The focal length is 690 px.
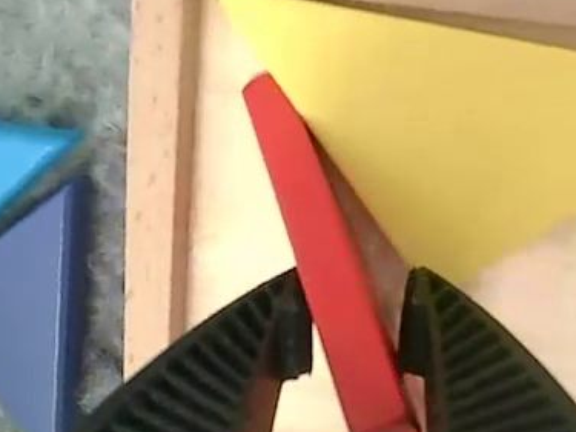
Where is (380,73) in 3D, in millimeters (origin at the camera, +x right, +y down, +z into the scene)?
(16, -25, 118)

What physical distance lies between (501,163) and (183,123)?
0.195 feet

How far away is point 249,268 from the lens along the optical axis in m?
0.143

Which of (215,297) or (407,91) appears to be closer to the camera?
(407,91)

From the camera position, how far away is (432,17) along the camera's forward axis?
117 mm

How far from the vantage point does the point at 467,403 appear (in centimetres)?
9.1

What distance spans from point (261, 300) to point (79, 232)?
5.1 centimetres

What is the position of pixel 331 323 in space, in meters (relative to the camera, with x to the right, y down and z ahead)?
(0.007, 0.017, 0.109)

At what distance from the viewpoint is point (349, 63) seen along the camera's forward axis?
119 mm

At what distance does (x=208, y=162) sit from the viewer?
0.452ft

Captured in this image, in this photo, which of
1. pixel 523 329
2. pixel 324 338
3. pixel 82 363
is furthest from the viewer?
pixel 82 363

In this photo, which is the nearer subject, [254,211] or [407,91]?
[407,91]

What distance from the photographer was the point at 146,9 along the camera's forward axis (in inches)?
4.91

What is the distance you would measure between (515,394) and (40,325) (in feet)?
0.330

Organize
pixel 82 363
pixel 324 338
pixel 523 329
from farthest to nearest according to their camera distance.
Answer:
pixel 82 363
pixel 523 329
pixel 324 338

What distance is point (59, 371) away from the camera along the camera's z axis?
0.505 feet

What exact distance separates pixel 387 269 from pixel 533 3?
0.057 meters

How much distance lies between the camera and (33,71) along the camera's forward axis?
144 mm

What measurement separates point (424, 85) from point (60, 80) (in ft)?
0.241

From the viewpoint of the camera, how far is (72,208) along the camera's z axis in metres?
0.143

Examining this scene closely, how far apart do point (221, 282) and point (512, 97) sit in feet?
0.227

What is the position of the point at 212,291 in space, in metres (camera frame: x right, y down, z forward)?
(-0.015, 0.015, 0.147)
